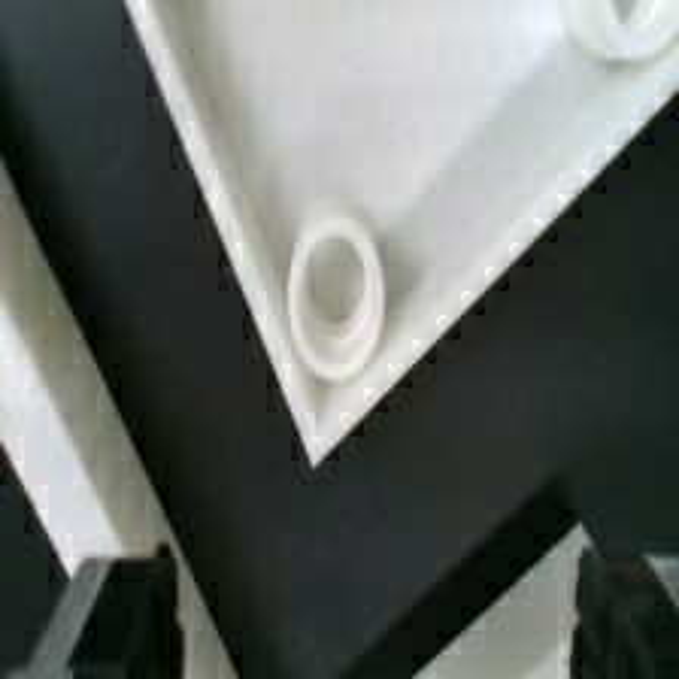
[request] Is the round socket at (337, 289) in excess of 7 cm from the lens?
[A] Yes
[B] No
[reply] A
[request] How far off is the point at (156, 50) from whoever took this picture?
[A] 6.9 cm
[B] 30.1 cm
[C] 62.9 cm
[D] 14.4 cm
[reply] D
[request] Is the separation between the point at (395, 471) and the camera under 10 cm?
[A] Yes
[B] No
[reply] B
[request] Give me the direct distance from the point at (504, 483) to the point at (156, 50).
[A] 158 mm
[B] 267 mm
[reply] A
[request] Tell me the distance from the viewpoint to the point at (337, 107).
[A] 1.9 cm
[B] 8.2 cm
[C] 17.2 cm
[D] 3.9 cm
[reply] C
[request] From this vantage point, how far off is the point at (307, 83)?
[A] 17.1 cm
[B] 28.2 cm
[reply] A
